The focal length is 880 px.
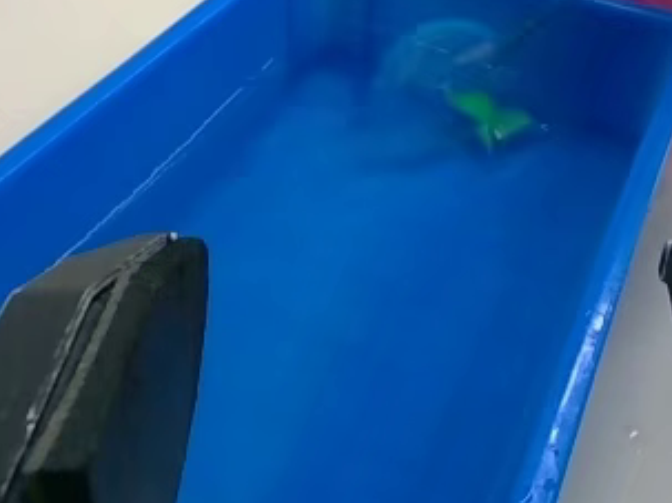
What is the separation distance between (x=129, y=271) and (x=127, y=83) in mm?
245

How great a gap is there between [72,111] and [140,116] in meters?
0.032

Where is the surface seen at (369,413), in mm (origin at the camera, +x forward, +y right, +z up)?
(284, 11, -52)

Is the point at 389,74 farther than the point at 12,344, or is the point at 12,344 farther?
the point at 389,74

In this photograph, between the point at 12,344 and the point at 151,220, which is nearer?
the point at 12,344

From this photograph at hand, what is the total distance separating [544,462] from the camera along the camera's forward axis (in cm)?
19.8

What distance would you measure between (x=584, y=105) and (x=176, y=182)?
0.183 meters

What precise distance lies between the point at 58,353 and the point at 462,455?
0.715ft

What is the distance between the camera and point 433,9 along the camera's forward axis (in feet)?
1.291

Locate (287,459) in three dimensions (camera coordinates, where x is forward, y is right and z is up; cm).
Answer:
(27.2, -1.5, -6.3)

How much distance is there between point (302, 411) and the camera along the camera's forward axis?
0.286 metres

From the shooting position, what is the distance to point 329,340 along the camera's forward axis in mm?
307

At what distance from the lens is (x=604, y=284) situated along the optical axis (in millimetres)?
234

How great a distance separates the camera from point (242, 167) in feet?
1.236

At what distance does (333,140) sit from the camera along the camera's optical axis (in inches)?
15.66

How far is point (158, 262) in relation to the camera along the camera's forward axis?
3.20 inches

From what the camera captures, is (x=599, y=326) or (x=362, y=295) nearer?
(x=599, y=326)
